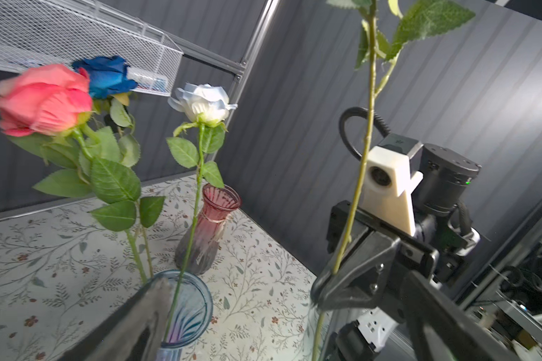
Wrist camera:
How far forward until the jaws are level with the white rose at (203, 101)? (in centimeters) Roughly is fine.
27 cm from the fingertips.
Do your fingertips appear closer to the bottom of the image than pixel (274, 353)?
No.
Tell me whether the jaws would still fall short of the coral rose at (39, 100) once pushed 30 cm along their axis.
No.
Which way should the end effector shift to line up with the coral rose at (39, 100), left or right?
Going by the photo, left.
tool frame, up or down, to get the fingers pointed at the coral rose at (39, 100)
In the gripper frame, the vertical direction toward the coral rose at (39, 100) is up.
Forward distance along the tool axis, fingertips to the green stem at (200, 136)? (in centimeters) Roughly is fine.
Approx. 27 cm.
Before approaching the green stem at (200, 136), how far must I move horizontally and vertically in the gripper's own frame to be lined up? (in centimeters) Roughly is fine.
It's 12 cm to the left and 5 cm down in the gripper's frame.
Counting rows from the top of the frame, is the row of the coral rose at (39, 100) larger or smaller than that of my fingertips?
The row number is smaller for the coral rose at (39, 100).
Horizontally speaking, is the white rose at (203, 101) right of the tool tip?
No.
